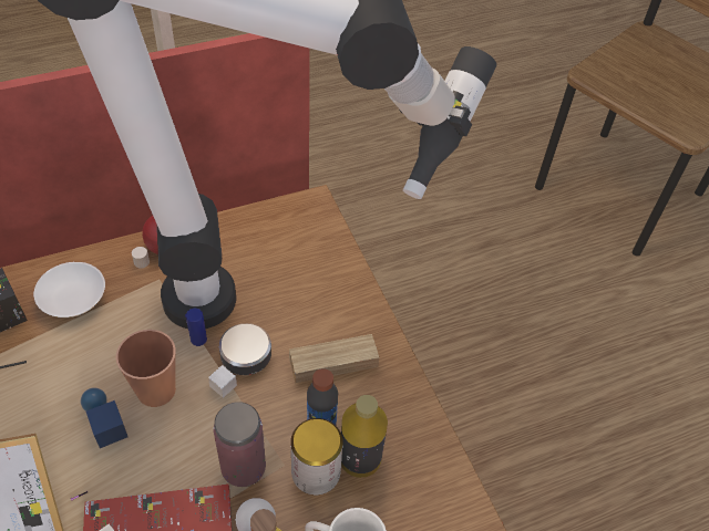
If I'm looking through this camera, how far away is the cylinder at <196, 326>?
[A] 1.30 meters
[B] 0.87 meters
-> A
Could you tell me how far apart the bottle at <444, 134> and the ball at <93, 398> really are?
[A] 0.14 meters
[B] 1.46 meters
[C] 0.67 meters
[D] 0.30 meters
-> C
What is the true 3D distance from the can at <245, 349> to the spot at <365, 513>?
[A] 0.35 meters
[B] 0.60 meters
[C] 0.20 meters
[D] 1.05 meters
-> A
